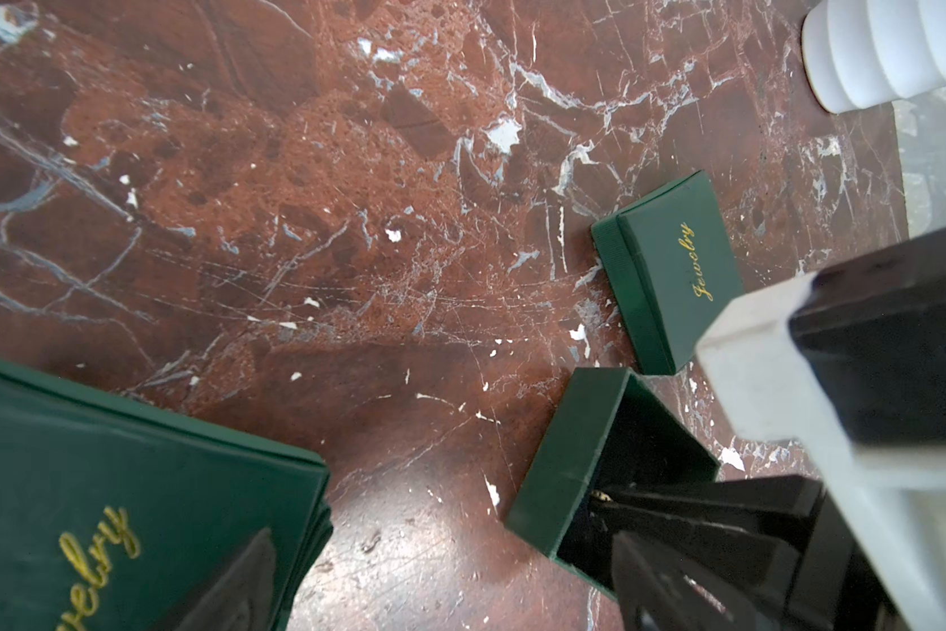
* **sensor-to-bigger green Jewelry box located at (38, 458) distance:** 8 cm
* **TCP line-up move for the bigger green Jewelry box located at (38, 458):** 8 cm left, 3 cm up
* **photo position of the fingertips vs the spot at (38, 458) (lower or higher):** lower
